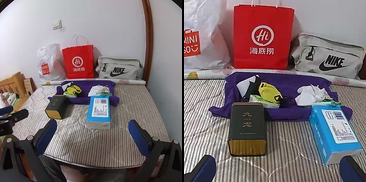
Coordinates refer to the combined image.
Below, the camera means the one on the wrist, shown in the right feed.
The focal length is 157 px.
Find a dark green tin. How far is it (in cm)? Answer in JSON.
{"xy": [248, 131], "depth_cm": 31.9}
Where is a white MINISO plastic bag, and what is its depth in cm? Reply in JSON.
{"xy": [196, 37], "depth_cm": 45.9}
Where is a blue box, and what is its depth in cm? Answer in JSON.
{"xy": [334, 132], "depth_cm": 35.0}
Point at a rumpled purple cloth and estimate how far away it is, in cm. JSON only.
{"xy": [288, 86], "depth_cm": 57.6}
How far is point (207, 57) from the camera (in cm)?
51.9
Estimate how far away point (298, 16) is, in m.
0.62
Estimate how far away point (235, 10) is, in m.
0.47
